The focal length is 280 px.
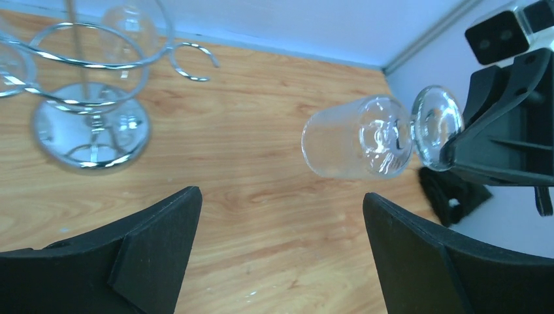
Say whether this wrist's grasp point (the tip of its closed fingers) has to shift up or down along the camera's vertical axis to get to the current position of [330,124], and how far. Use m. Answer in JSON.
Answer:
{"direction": "up", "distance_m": 0.048}

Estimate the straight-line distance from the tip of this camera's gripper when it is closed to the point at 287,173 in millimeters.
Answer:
408

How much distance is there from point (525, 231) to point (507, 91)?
0.658m

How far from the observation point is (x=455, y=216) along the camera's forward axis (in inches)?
28.00

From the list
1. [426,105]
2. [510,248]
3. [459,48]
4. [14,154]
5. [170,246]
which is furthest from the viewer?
[459,48]

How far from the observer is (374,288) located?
21.66 inches

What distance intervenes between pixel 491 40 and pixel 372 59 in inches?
25.74

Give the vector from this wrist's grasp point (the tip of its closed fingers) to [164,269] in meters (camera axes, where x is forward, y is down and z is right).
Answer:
(-0.044, 0.023, -0.043)

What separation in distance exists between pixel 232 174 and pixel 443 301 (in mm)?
444

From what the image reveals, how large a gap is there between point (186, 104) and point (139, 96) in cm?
7.7

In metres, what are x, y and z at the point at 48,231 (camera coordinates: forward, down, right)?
(0.346, 0.088, -0.290)

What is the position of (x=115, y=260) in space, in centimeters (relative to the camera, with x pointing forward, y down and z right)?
(7.5, 2.7, -4.4)

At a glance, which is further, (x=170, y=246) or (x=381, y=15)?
(x=381, y=15)

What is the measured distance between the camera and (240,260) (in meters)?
0.445

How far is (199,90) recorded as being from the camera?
533mm

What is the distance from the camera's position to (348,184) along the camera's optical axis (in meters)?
0.626

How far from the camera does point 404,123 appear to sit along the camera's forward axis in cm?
20.3

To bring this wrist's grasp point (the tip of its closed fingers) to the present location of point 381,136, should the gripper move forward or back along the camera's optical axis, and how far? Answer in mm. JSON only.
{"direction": "forward", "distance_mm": 53}

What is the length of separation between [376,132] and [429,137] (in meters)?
0.036

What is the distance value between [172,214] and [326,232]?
1.546ft

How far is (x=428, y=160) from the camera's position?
0.180 meters

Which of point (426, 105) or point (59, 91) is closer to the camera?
point (426, 105)

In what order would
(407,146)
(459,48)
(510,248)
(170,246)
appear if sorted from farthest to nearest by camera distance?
(459,48), (510,248), (407,146), (170,246)

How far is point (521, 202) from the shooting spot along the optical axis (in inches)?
26.41

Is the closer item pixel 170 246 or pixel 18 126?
pixel 170 246

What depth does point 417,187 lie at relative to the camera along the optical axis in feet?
2.442

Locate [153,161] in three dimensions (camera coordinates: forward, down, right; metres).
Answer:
(0.441, 0.002, -0.201)
